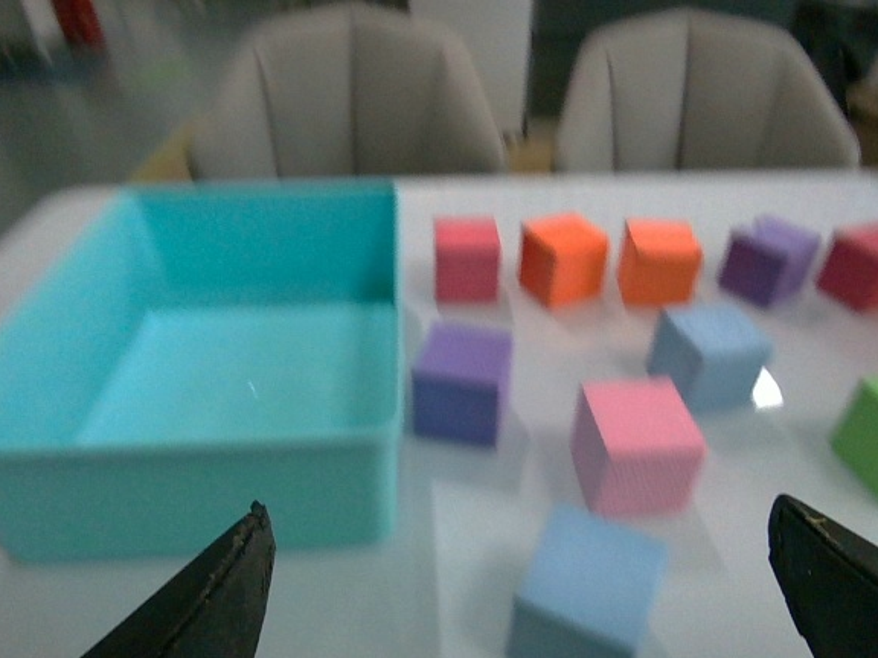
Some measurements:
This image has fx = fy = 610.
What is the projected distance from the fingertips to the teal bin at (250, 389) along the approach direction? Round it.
Approximately 32 centimetres.
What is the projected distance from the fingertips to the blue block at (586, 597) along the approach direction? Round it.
Approximately 11 centimetres.
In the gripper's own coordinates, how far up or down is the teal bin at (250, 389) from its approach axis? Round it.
The TCP, moving up or down in the tool frame to center on the teal bin at (250, 389), needs to go 17 centimetres down.
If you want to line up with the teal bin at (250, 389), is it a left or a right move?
Left, that's it.
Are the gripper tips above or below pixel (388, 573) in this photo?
The gripper tips appear above pixel (388, 573) in the photo.
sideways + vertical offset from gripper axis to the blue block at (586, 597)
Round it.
Aligning the claw with the blue block at (586, 597) in the tool frame takes 5 centimetres to the right and 15 centimetres down.
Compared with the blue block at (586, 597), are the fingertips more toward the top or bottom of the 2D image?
The fingertips are nearer the top of the 2D image than the blue block at (586, 597).
